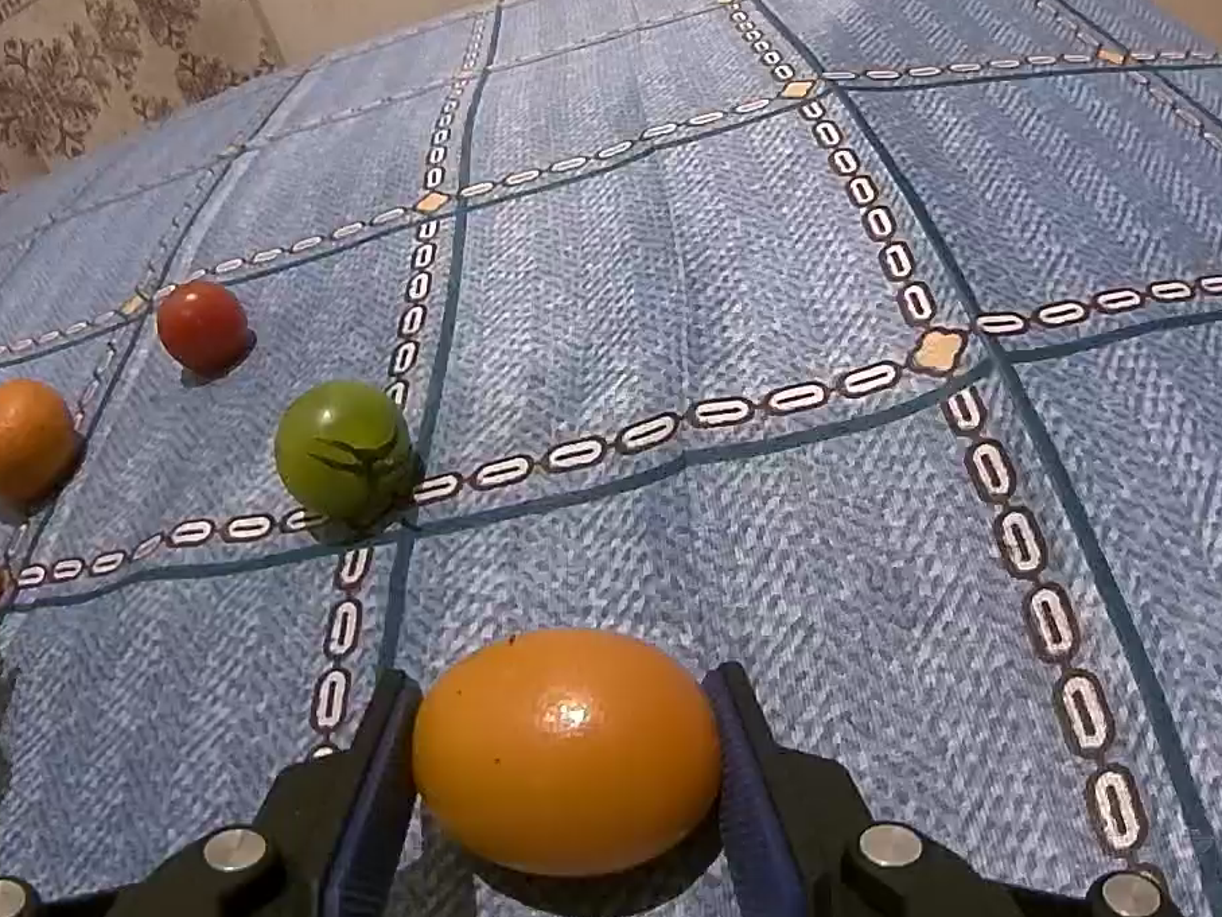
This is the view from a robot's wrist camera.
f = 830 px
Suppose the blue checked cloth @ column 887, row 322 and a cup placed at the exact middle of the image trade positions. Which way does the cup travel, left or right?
right
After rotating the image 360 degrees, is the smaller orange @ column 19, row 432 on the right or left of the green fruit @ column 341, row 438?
left
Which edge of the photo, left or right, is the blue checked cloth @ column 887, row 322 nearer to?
right
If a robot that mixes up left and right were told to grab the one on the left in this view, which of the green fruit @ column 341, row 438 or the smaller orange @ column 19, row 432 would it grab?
the green fruit
